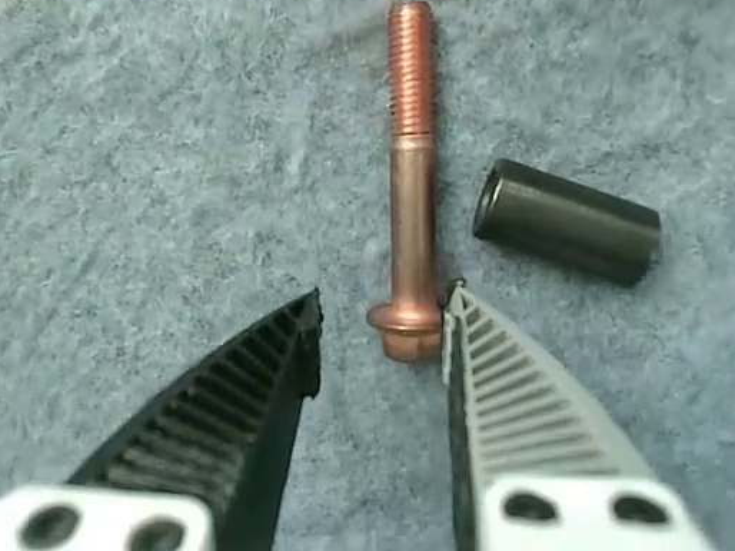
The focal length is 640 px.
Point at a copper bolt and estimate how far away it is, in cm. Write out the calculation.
Position in the image: (409, 321)
Edges: (405, 3), (405, 361)
Size in the image = 361 - 3 = 358 px
Actual size ≈ 7.5 cm
Depth = focal length · actual size / size in the image = 640 · 7.5 / 358 = 13.4 cm
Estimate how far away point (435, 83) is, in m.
0.142
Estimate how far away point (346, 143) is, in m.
0.146
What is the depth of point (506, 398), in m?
0.096
